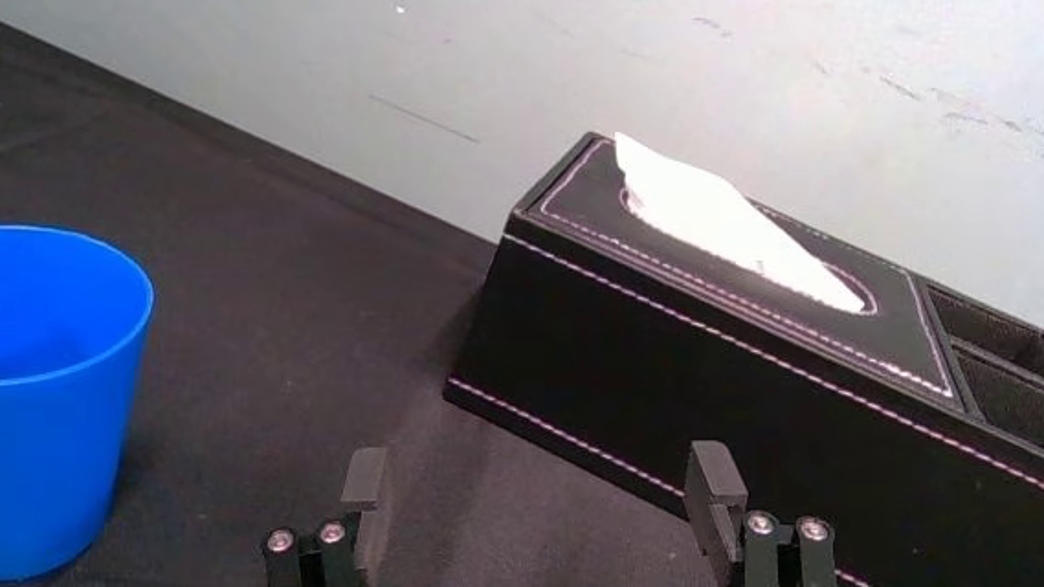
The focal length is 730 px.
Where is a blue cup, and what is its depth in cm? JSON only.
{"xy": [22, 320], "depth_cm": 20.8}
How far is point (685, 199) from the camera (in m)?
0.298
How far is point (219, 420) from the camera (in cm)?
26.5
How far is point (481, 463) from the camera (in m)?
0.288
